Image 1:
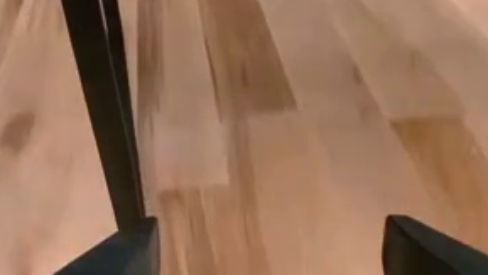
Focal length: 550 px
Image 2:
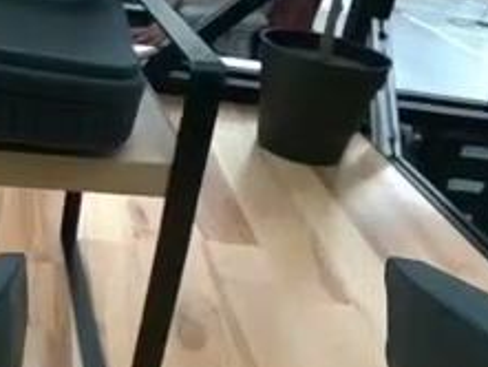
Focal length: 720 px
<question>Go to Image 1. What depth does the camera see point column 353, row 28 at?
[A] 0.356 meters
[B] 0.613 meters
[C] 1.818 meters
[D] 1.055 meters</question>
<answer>A</answer>
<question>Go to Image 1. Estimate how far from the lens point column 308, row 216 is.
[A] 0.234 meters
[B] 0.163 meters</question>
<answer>A</answer>
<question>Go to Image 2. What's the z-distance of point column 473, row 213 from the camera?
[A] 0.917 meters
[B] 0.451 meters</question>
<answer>A</answer>
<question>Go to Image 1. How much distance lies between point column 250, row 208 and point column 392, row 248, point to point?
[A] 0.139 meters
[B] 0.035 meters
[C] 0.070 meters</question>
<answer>A</answer>
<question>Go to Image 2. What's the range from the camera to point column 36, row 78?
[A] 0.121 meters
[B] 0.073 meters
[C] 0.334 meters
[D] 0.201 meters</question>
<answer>D</answer>
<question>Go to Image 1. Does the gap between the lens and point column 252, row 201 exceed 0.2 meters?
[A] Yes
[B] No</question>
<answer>A</answer>
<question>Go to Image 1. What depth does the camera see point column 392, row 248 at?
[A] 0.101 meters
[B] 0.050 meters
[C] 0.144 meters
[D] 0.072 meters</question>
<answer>A</answer>
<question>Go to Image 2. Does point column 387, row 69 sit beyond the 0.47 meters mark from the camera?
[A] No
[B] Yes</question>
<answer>B</answer>
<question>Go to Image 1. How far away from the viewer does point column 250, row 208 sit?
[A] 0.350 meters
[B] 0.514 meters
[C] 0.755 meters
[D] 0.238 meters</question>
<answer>D</answer>
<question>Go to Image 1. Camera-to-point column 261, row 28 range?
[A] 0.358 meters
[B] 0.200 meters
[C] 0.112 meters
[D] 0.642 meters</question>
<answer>A</answer>
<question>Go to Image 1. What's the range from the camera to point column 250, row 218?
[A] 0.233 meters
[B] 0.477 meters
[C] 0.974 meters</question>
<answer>A</answer>
